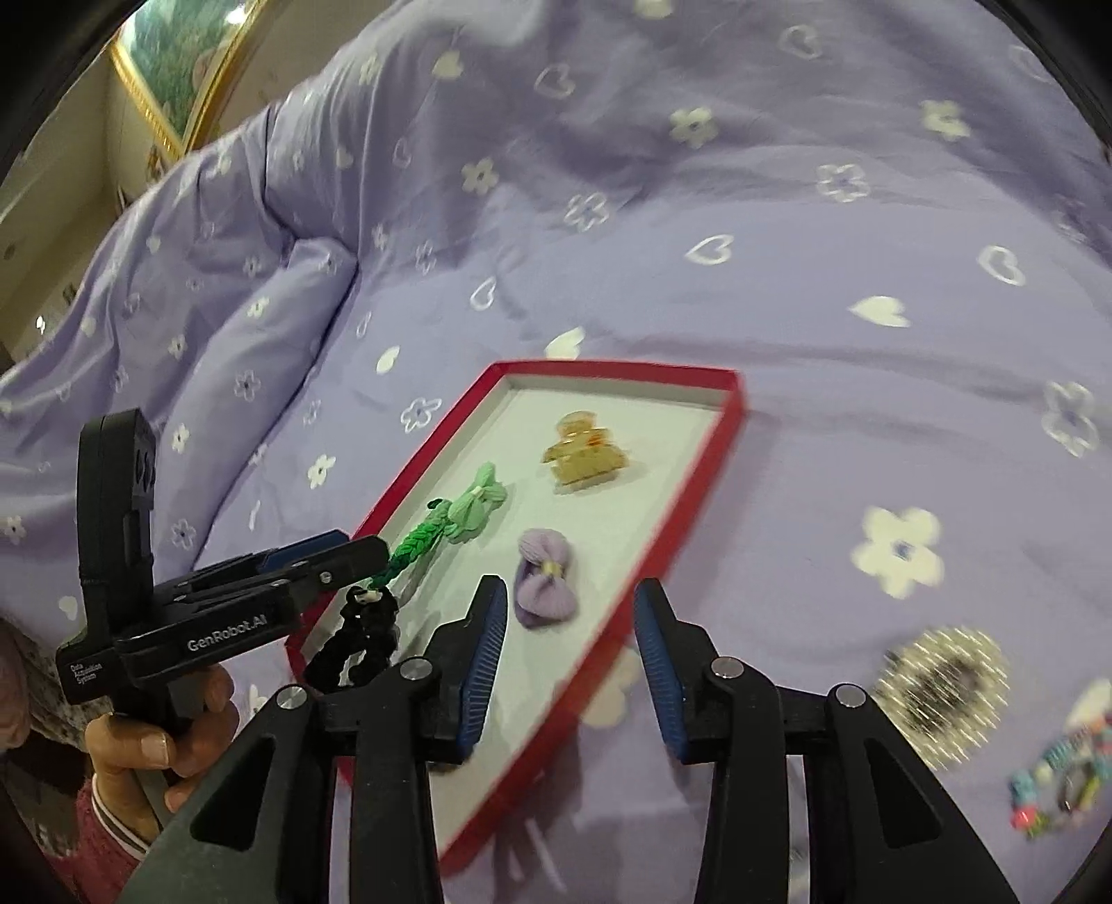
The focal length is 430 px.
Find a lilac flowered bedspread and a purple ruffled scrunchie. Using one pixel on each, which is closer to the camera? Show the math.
Lilac flowered bedspread: pixel (855, 205), depth ≈ 23.2 cm
Purple ruffled scrunchie: pixel (542, 594), depth ≈ 20.3 cm
Comparison: 20.3 < 23.2
Closer to the camera: purple ruffled scrunchie
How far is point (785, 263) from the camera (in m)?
0.249
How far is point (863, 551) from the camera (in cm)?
15.1
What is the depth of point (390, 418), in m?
0.394
